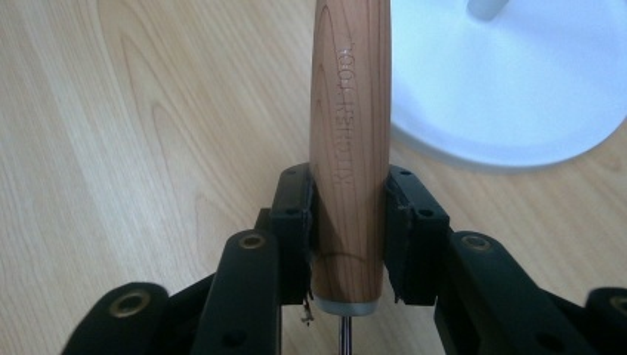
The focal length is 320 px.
(1) how far away is the handle at 349,139 from the point at 321,132
Tell me briefly.
Solution: Just about 0.8 centimeters.
(2) What's the as-the-crow-flies distance from the point at 407,62 to the point at 608,215? Tell me briefly.
Solution: About 14.3 centimeters apart.
(3) What's the distance to the handle at 349,139 from the camera position? Tell me briefly.
Solution: 9.0 centimeters from the camera.
(4) Depth reading at the point at 608,215? Tell me briefly.
Solution: It's about 18.1 centimeters away.
(5) Looking at this photo, what's the depth of the point at 407,62? Tell me briefly.
Solution: 18.9 centimeters from the camera.
(6) Estimate depth: the point at 321,132. Tell me briefly.
Solution: 9.3 centimeters.
